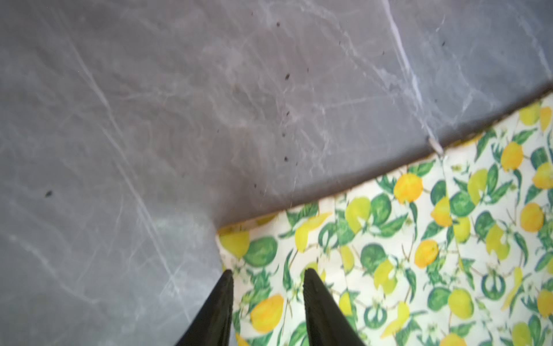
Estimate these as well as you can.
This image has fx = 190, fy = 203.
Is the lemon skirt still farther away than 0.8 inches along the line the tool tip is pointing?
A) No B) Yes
B)
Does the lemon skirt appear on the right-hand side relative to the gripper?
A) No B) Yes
B)
